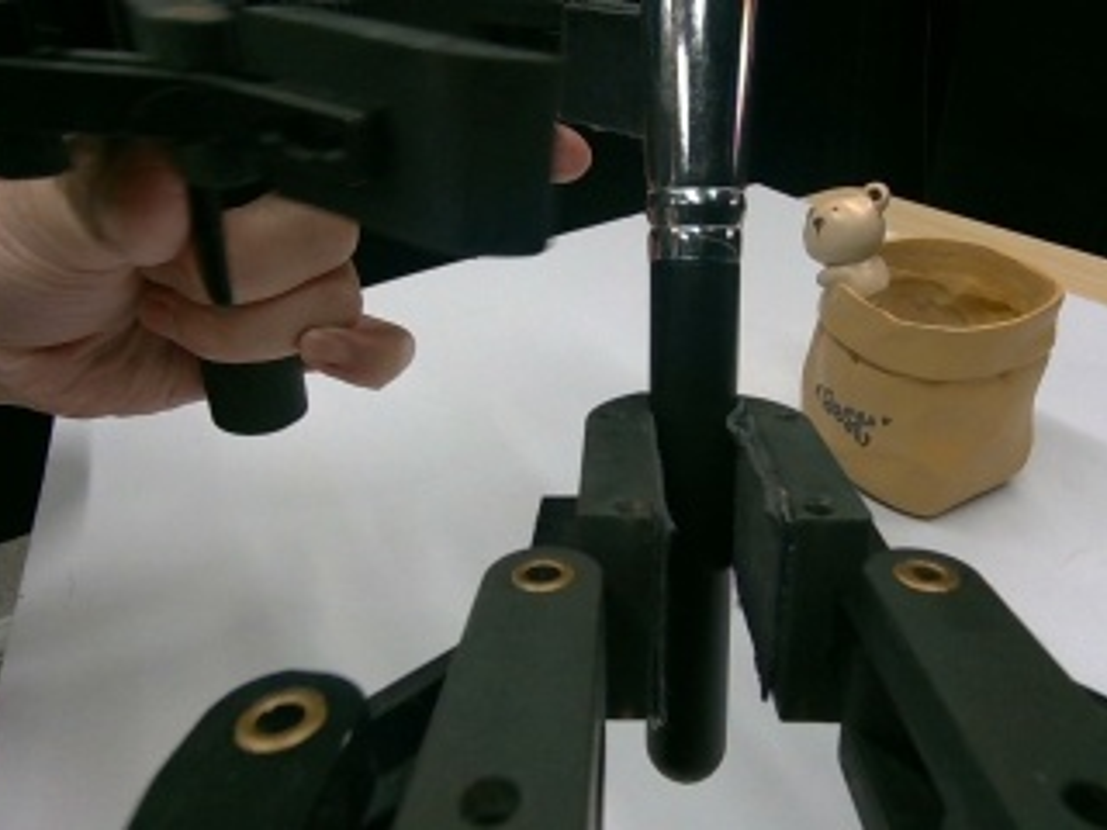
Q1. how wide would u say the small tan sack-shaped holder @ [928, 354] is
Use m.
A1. around 0.07 metres

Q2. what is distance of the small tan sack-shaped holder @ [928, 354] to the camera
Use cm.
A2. around 23 centimetres

